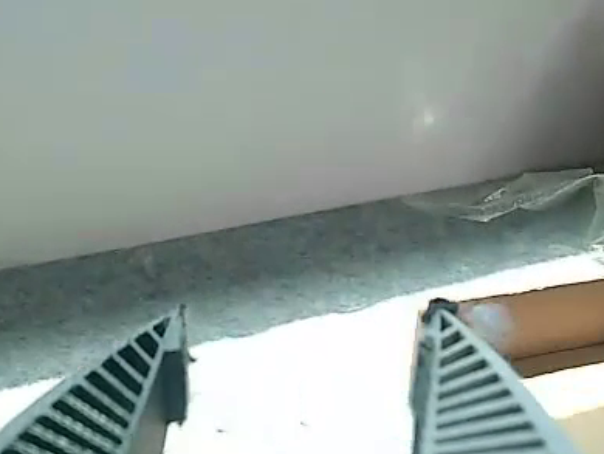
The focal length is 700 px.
Measured from the camera, the open cardboard box at 550,316 is 411 millimetres away.
In camera coordinates, point 152,138 has a depth of 493 millimetres.
Along the depth axis, point 355,96 lies beyond point 380,307 by 86 millimetres.
As far as I can tell, point 254,383 is 397 millimetres from the camera.
The distance from the camera to point 423,275 is 512 millimetres.
